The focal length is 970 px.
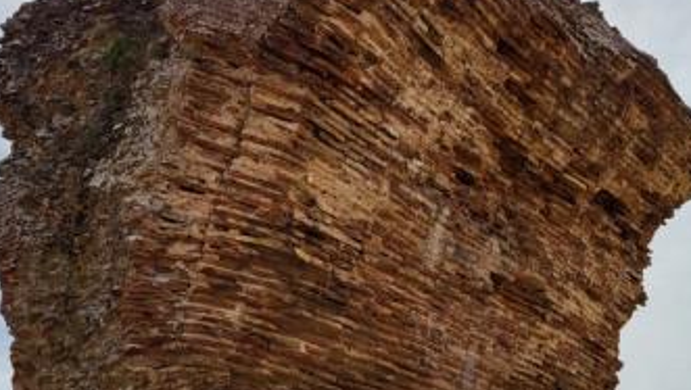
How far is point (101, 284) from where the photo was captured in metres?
4.55

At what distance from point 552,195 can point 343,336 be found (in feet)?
9.01

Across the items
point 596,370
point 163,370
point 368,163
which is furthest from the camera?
point 596,370

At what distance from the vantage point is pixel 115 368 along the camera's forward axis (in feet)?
14.1

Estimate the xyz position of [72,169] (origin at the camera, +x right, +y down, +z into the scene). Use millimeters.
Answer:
(-1480, -136, 5179)

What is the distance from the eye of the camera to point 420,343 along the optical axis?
210 inches

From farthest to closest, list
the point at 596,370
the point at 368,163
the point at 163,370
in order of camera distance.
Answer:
1. the point at 596,370
2. the point at 368,163
3. the point at 163,370

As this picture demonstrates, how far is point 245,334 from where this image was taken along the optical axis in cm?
436

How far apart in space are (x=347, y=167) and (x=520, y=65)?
1935 millimetres

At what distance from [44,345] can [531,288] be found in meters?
3.21

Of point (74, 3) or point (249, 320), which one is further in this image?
point (74, 3)

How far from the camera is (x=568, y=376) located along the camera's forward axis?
702 cm

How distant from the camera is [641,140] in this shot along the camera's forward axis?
775cm

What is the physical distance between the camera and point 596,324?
7.44 metres

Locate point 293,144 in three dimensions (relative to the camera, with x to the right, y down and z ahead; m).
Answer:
(-0.26, -0.25, 4.73)

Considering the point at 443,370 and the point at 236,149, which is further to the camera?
the point at 443,370

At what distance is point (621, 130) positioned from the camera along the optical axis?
746 cm

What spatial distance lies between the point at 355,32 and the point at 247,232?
51.2 inches

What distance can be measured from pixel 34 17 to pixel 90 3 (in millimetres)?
486

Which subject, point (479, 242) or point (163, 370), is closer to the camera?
point (163, 370)

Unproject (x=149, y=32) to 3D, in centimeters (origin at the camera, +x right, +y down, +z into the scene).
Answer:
(-109, -90, 530)

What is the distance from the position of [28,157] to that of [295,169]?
1.79m

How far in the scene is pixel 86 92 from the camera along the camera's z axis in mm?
5454
